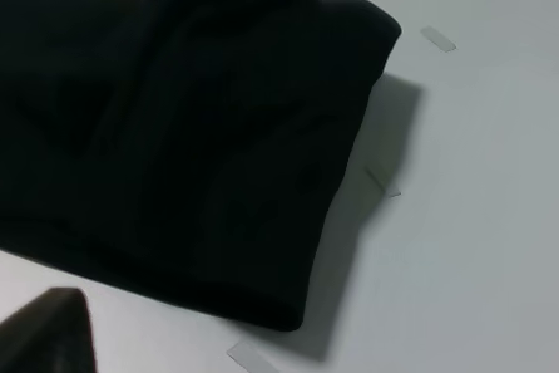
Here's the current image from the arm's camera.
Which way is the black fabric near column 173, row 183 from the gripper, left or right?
left
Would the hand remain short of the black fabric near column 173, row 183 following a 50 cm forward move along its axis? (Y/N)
N
